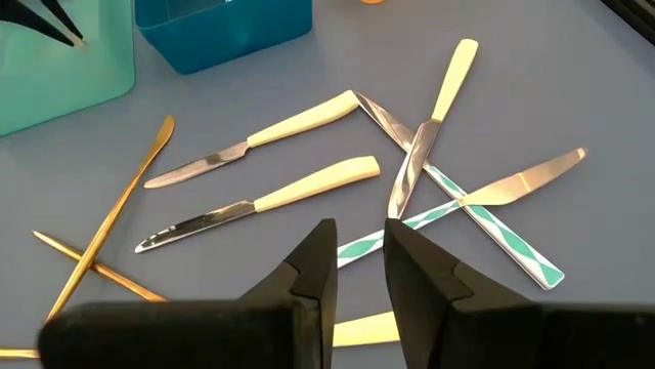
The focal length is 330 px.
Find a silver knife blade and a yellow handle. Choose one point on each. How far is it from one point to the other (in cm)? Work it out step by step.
Silver knife blade: at (239, 209), depth ≈ 28.3 cm
Yellow handle: at (358, 168), depth ≈ 27.9 cm
Difference across the image ≈ 10.6 cm
Depth difference = 28.3 - 27.9 = 0.4 cm
Distance = sqrt(difference across the image^2 + depth difference^2) = sqrt(10.6^2 + 0.4^2) = 10.6 cm
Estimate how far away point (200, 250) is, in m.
0.273
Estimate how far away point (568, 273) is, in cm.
22.9
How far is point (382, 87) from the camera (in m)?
0.333
